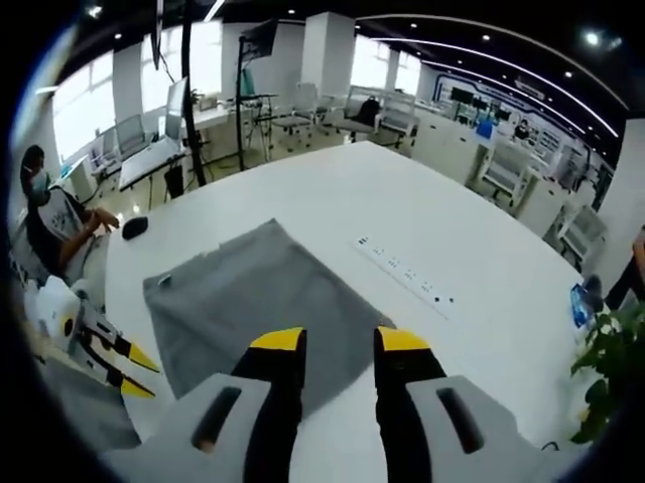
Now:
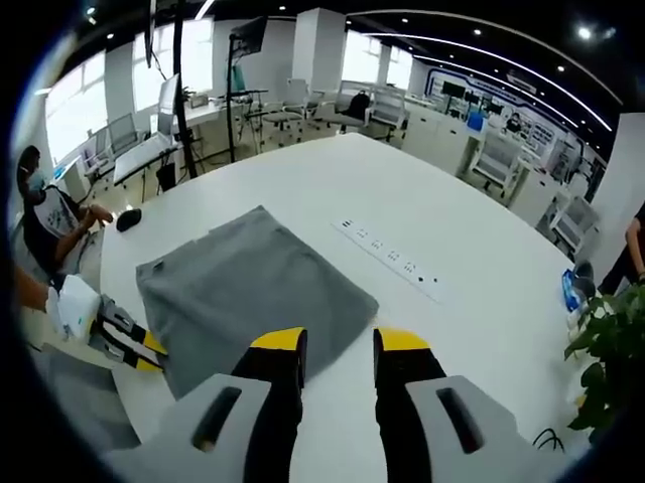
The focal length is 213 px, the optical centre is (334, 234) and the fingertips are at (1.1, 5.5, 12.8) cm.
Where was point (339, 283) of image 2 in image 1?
[355, 305]
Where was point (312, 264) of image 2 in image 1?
[329, 284]
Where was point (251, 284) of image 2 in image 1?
[265, 304]
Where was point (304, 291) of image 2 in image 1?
[320, 313]
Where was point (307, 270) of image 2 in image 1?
[323, 291]
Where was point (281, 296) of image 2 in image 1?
[296, 318]
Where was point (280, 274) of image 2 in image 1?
[295, 294]
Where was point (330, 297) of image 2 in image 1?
[346, 320]
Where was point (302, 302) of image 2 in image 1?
[318, 324]
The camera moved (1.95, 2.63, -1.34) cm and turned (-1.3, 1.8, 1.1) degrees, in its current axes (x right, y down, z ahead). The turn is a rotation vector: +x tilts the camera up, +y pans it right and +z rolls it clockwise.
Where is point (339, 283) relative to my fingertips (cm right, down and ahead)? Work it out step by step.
In image 1: (355, 305)
Lens distortion: too large to triangulate
Estimated depth ≈ 36.6 cm
Right of the camera = (x - centre x) · depth / focal length = (339 - 334) · 36.6 / 213 = 0.9 cm
Down from the camera = (y - centre y) · depth / focal length = (283 - 234) · 36.6 / 213 = 8.4 cm
From the fingertips = (right, down, depth) - fingertips = (0.9, 8.4, 36.6) - (1.1, 5.5, 12.8) = (-0.2, 2.9, 23.8) cm
Between the fingers? no
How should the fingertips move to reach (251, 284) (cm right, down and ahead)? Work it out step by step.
In image 1: (265, 304)
Lens distortion: too large to triangulate
Estimated depth ≈ 34.6 cm
Right of the camera ≈ -14.5 cm
Down from the camera ≈ 8.7 cm
From the fingertips = (right, down, depth) - fingertips = (-14.5, 8.7, 34.6) - (1.1, 5.5, 12.8) = (-15.6, 3.2, 21.8) cm
Between the fingers? no
